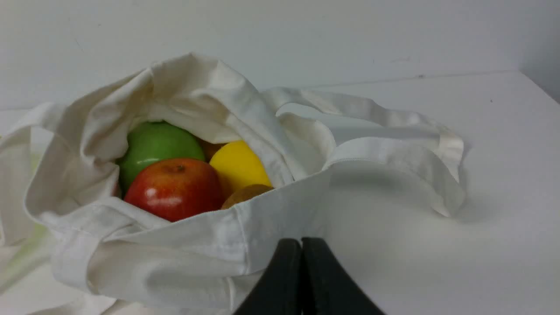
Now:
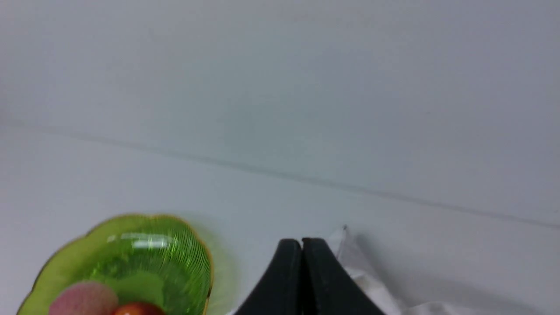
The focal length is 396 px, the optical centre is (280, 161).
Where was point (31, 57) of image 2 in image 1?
out of view
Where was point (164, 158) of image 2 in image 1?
out of view
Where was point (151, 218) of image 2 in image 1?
out of view
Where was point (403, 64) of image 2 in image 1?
out of view
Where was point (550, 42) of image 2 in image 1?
out of view
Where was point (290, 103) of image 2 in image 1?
out of view
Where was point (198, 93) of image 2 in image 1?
out of view
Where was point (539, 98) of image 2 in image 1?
out of view
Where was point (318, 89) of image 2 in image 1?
out of view
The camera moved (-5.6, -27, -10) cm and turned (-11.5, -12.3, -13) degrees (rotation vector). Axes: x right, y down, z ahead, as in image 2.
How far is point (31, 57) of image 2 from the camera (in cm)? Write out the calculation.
Match in image 1: out of view, so can't triangulate
Depth ≈ 55.8 cm
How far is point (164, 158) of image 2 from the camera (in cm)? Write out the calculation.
Match in image 1: out of view, so can't triangulate
Depth ≈ 64.4 cm
